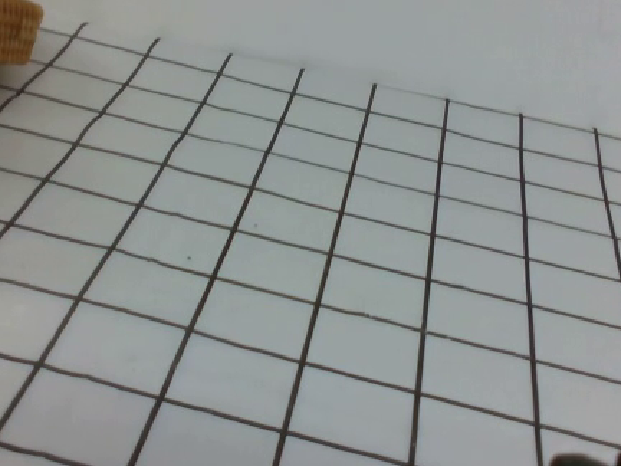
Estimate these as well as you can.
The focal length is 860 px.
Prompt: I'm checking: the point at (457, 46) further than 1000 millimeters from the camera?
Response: No.

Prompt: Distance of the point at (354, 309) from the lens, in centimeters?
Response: 40.1

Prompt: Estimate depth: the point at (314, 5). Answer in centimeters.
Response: 55.0

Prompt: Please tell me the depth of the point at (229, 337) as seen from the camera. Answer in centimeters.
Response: 37.2

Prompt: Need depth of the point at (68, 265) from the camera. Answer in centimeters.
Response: 38.6

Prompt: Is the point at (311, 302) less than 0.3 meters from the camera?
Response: No.

